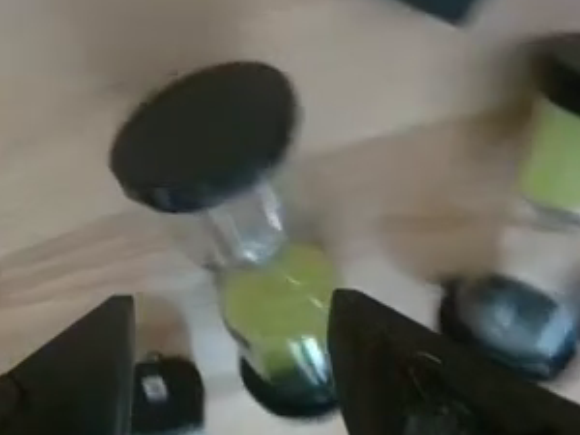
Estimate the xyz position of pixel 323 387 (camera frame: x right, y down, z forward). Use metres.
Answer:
(0.009, 0.049, 0.185)

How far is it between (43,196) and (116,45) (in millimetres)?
49

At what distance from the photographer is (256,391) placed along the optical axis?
0.19 m

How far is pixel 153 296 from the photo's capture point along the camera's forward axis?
0.20 metres

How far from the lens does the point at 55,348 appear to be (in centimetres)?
7.7

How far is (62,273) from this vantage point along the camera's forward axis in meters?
0.19

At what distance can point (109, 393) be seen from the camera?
3.07 inches

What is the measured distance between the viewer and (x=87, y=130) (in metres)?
0.16

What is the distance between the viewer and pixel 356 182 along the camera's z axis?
20.1 cm

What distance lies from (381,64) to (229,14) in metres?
0.05

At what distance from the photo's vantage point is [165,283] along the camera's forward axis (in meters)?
0.20

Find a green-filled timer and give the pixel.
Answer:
(240,236)

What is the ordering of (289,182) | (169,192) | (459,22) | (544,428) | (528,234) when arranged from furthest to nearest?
1. (528,234)
2. (289,182)
3. (459,22)
4. (169,192)
5. (544,428)

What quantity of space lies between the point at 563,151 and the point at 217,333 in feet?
0.40

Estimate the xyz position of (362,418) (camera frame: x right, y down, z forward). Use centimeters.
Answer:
(1.0, 2.9, 9.4)

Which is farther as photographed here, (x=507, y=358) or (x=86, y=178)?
(x=507, y=358)

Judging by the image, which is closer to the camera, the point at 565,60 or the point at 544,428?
the point at 544,428

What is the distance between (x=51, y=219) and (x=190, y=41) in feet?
0.22
